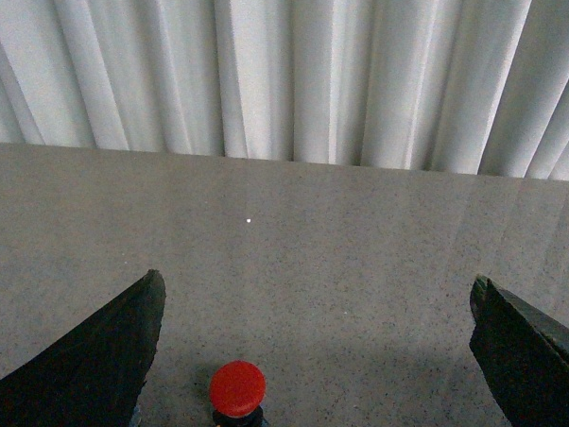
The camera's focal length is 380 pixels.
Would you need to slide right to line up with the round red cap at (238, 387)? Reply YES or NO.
NO
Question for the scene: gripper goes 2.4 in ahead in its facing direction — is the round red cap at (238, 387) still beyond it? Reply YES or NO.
YES
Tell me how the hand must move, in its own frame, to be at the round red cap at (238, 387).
1.5 in left, 6.4 in down and 3.2 in forward
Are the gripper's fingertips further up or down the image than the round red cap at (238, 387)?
up
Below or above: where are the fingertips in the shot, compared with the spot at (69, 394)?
above
